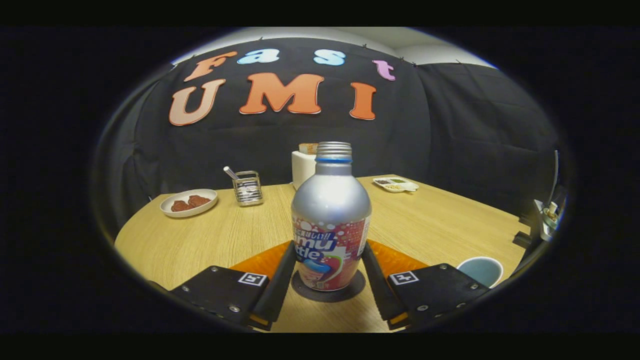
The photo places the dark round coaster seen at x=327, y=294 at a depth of 14.5 centimeters.
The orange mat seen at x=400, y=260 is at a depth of 9.5 centimeters.
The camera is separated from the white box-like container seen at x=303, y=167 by 42.1 centimeters.
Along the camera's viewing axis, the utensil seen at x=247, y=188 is 38.2 centimeters out.
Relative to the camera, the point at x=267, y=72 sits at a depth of 48.9 centimeters.
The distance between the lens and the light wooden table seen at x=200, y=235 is 24.4 centimeters.
